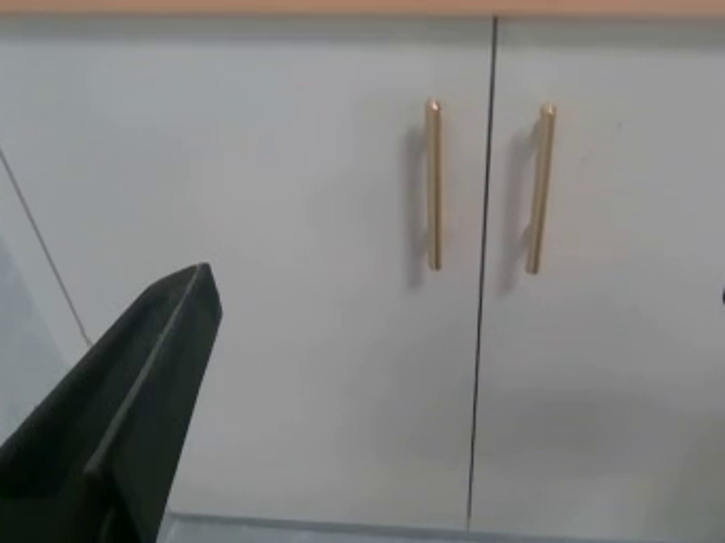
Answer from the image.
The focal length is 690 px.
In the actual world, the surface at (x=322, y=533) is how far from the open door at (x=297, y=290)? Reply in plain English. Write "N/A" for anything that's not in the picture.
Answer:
N/A
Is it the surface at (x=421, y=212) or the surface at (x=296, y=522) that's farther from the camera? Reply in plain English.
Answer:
Between the surface at (x=421, y=212) and the surface at (x=296, y=522), the one lying at greater depth is the surface at (x=296, y=522).
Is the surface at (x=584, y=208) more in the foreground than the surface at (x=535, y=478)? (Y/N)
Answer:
Y
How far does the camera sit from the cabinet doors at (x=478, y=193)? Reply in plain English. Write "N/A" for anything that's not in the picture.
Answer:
The z-distance from the camera to the cabinet doors at (x=478, y=193) is 553 mm.
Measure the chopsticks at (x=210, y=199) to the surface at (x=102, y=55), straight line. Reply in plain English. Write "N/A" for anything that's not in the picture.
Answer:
N/A
